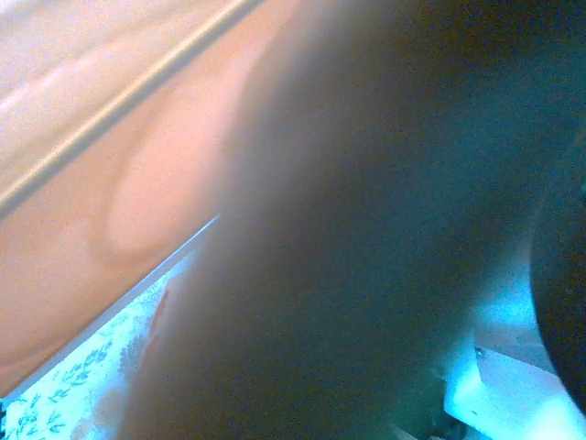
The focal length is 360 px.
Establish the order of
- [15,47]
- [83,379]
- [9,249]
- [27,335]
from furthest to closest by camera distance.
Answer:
[27,335]
[83,379]
[9,249]
[15,47]

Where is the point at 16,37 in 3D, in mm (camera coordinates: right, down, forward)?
(-247, -162, 316)

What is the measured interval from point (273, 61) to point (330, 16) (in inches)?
3.76

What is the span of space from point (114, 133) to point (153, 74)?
7.9cm

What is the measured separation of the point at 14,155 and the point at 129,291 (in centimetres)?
22.5

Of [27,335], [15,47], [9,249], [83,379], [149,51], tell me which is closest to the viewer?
[15,47]

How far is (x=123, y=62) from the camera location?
36.9 centimetres

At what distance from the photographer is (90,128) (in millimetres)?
386

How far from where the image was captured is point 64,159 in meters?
0.389

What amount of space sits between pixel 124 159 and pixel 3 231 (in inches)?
5.99

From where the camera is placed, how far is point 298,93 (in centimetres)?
49.0

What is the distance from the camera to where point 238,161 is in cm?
49.9

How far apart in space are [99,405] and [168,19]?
17.14 inches

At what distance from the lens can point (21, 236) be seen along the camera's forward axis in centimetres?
40.8

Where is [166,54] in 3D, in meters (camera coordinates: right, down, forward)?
(-0.138, -0.178, 0.385)

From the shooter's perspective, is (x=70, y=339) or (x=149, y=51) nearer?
(x=149, y=51)

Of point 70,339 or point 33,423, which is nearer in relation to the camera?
point 33,423

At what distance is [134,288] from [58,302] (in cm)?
9.6

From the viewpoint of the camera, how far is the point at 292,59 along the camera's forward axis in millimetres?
460

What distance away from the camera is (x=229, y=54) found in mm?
418

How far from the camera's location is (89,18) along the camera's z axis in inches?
13.17

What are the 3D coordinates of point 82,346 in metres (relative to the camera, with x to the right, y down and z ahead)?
(-0.281, 0.169, 0.471)

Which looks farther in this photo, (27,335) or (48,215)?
(27,335)
